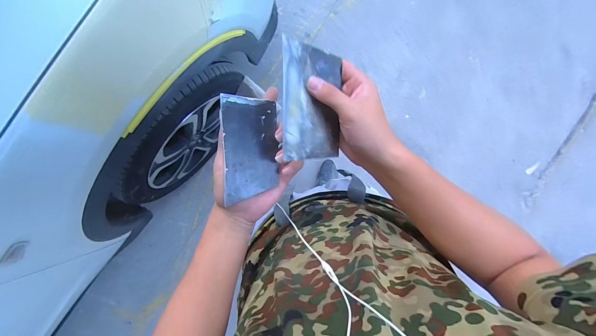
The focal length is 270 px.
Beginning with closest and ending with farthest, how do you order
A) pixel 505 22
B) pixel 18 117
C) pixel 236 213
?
pixel 236 213, pixel 18 117, pixel 505 22

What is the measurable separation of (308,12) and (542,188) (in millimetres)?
1432

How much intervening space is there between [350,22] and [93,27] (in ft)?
3.670

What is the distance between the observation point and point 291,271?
0.316 metres

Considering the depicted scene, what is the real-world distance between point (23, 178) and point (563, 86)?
6.612 ft

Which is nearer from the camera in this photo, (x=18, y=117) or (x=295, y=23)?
(x=18, y=117)

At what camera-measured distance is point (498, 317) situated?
0.200 m

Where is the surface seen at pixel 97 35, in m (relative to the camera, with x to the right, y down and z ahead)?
(-0.350, -0.230, 0.465)

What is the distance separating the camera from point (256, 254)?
16.91 inches

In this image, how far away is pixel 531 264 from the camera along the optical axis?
30.8 cm

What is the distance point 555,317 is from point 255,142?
1.104 ft

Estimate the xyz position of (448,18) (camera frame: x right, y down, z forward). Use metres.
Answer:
(0.714, -0.710, 1.270)

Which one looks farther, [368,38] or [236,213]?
[368,38]

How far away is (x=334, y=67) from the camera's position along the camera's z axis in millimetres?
316

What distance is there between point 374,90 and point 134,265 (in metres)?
1.602

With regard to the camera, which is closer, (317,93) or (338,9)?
(317,93)

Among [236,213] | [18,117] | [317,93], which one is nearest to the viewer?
[317,93]

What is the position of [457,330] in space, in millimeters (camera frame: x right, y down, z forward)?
(116, 118, 194)

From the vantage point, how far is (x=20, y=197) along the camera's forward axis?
540 mm

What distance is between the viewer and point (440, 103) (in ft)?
4.291

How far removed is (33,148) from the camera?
18.84 inches

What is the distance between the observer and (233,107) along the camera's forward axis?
1.023 feet

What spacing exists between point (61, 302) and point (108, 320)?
0.716m
